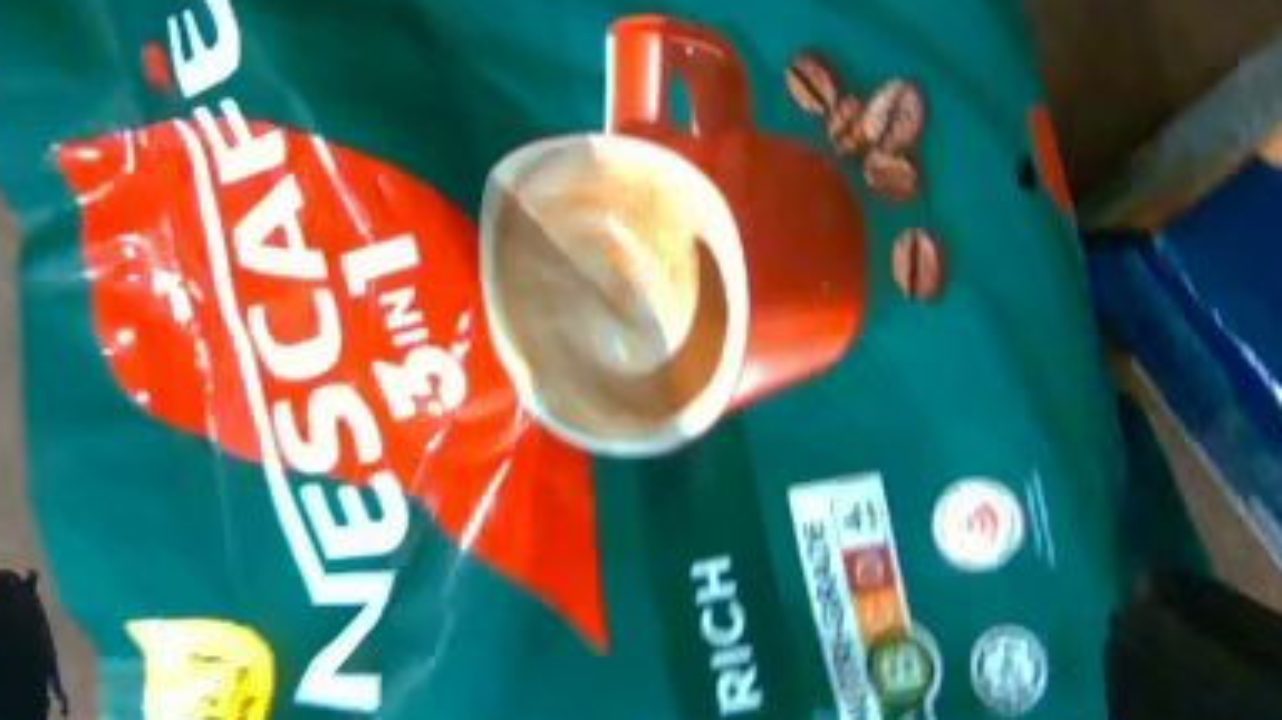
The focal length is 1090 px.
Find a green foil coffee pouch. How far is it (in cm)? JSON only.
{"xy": [473, 58], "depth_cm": 18.5}
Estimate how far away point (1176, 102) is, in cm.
25.4
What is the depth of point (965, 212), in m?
0.183
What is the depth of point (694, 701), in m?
0.182
